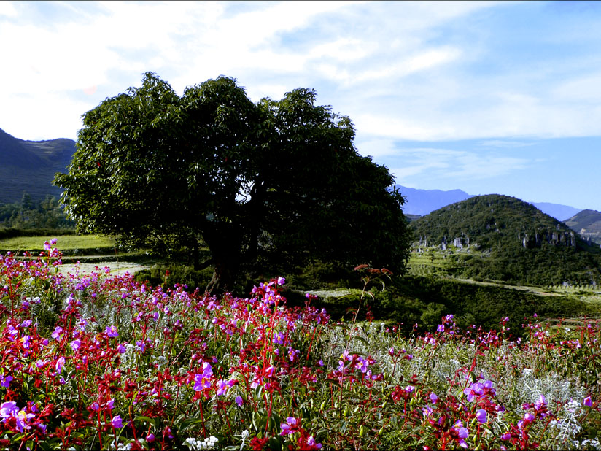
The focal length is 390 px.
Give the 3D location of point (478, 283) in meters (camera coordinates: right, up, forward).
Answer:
(11.79, -3.83, 25.84)

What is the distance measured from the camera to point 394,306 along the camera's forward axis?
12.9m

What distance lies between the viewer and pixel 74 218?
11.3 m

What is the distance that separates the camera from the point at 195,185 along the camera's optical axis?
30.7ft

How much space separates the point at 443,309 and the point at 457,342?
589 centimetres

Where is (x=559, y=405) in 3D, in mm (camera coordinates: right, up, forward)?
(2588, -1795, 3914)

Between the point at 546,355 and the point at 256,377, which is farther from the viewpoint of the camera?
the point at 546,355

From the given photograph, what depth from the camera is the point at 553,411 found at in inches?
163

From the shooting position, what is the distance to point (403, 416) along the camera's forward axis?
3.03 meters

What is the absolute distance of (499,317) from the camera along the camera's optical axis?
16.4m

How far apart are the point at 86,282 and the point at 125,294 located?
4.05ft

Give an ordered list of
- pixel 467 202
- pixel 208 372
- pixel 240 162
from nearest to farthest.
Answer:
pixel 208 372 < pixel 240 162 < pixel 467 202

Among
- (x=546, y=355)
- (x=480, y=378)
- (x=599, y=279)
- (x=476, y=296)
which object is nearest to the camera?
(x=480, y=378)

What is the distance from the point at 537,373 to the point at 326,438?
4.51 meters

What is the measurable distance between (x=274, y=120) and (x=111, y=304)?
639cm

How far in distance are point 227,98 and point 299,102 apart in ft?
6.68

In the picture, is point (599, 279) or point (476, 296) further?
point (599, 279)

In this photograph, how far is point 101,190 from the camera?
10.7 meters

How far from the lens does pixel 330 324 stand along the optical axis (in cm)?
672

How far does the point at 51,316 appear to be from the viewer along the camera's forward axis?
6537 millimetres

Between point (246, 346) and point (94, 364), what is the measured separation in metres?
1.51

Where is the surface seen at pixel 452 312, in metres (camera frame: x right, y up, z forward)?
(5.75, -3.30, 14.77)
